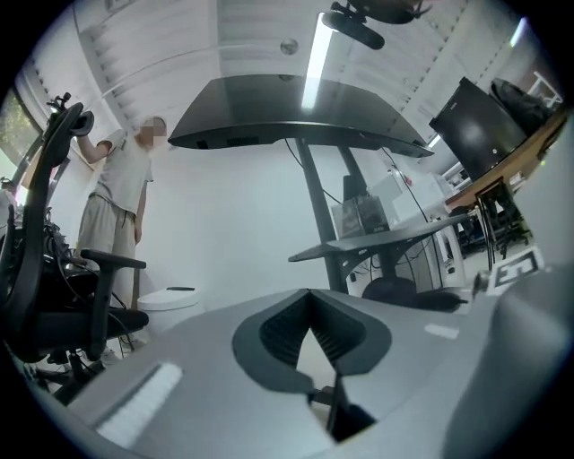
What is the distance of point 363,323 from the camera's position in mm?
56

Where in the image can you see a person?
(117, 196)

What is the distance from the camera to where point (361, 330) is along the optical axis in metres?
0.054

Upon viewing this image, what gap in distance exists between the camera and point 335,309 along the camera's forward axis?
0.245 feet
